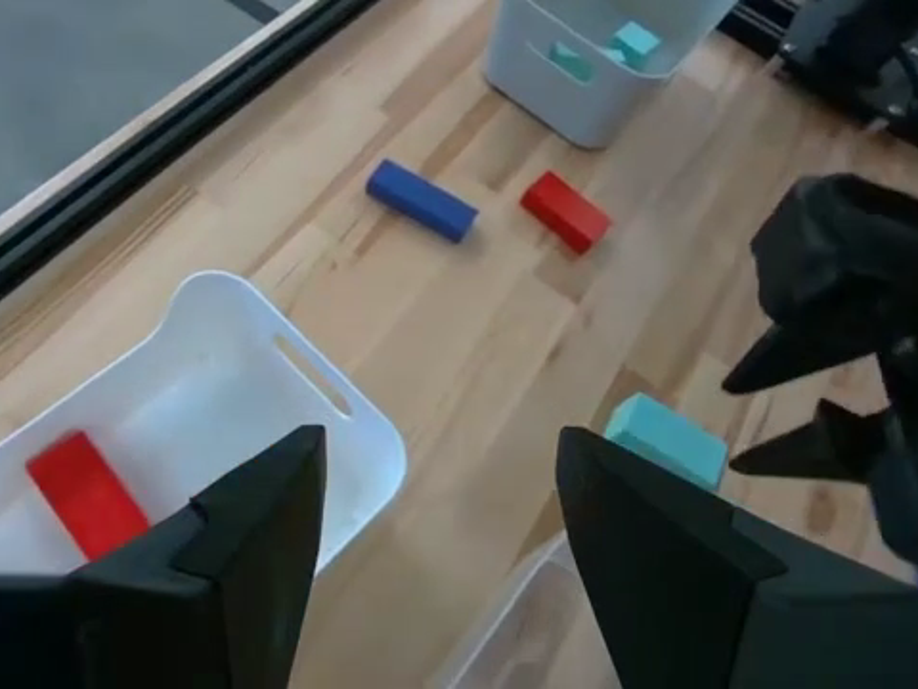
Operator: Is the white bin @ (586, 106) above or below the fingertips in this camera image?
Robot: above
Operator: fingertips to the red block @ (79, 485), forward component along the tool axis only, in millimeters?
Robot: about 154 millimeters
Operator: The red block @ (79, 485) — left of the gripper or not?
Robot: yes
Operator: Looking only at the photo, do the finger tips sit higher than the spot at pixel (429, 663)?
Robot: yes
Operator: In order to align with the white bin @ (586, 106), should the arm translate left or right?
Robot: right
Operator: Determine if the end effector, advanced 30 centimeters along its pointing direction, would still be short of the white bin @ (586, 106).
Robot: yes
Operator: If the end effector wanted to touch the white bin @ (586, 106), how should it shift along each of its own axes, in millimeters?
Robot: 129 millimeters to the right / 70 millimeters up / 397 millimeters forward
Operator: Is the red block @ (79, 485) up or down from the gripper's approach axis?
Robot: down
